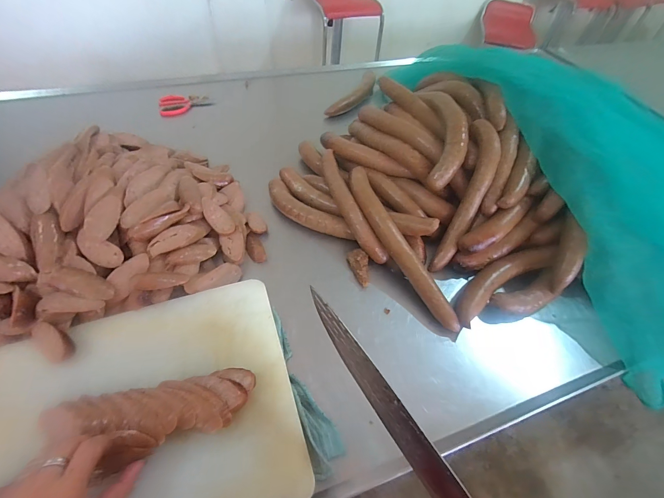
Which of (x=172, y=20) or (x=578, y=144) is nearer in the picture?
(x=578, y=144)

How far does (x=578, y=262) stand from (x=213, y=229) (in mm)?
616

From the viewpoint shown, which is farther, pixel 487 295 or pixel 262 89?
pixel 262 89

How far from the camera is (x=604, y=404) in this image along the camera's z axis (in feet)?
4.29

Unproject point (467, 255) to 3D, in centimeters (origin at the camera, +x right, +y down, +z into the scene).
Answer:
(24.3, 1.1, 54.9)

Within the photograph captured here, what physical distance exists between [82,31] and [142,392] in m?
2.29

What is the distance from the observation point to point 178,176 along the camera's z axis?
1.810ft

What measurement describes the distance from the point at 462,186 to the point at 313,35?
195.0 cm

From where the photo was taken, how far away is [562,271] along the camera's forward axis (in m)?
0.51

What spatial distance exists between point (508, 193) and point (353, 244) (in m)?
0.28

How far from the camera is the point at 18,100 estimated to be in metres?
0.90

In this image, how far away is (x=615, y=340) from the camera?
1.629 ft

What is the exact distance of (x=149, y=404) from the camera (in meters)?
0.35

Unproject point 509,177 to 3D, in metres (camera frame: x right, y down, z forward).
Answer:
(0.316, -0.127, 0.546)

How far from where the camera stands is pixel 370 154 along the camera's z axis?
65.2 cm

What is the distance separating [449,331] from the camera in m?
0.50

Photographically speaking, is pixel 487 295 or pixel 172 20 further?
pixel 172 20

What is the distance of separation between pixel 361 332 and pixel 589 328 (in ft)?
1.26

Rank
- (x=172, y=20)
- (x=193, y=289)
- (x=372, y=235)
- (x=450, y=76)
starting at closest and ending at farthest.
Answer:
(x=193, y=289) < (x=372, y=235) < (x=450, y=76) < (x=172, y=20)

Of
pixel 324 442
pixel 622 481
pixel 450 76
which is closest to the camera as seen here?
pixel 324 442

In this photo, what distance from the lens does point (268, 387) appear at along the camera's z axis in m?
0.41

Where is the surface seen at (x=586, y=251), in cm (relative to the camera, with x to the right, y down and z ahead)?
(41.3, 0.4, 49.7)

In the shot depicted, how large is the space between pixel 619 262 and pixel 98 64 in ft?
8.47
